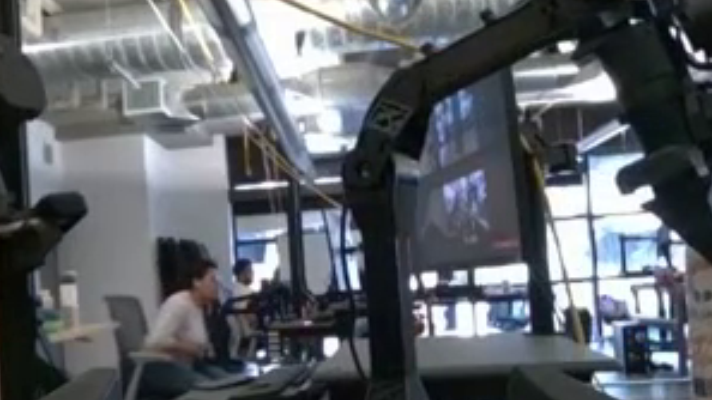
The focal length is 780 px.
**Question:** The spot at pixel (128, 99) closer than the spot at pixel (403, 106)?
Options: Yes | No
**Answer:** No

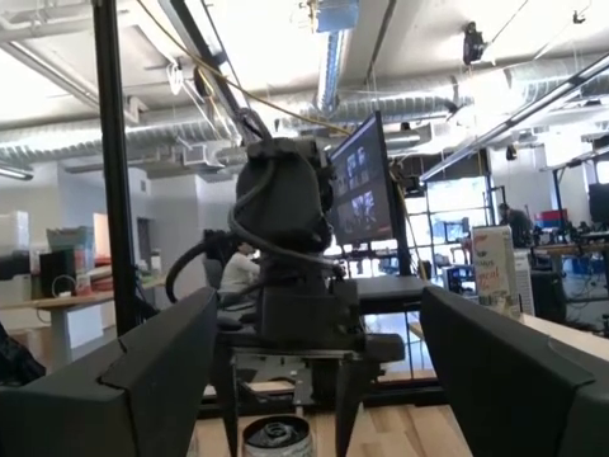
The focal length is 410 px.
**Question:** The spot at pixel (99, 290) closer than the spot at pixel (439, 104)?
Options: Yes | No
**Answer:** Yes

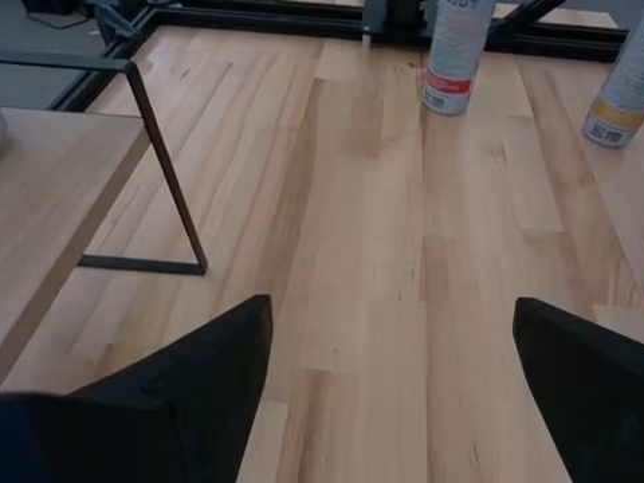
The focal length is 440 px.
**Question:** The spot at pixel (486, 183) closer than the spot at pixel (480, 354)?
Options: Yes | No
**Answer:** No

